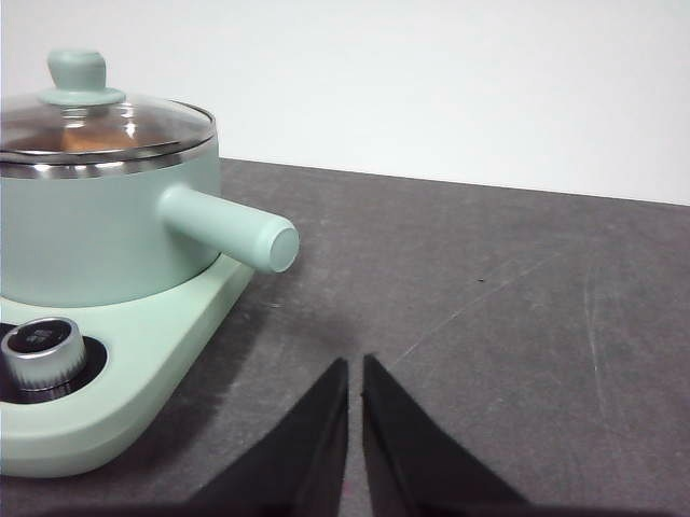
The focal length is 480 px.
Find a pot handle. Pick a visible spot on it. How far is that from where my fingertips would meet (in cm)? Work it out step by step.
Where the fingertips would meet: pixel (357, 373), depth ≈ 12.3 cm
Pot handle: pixel (257, 237), depth ≈ 24.8 cm
Forward = object depth - fingertip depth = 24.8 - 12.3 = 12.5 cm
Right of the fingertips ≈ -5.0 cm
Down from the fingertips ≈ -4.0 cm
Straight-line distance = √(forward² + right² + down²) = √(12.5² + (-5.0)² + (-4.0)²) = 14.0 cm
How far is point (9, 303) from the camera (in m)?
0.289
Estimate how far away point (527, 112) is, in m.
0.665
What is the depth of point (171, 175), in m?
0.284
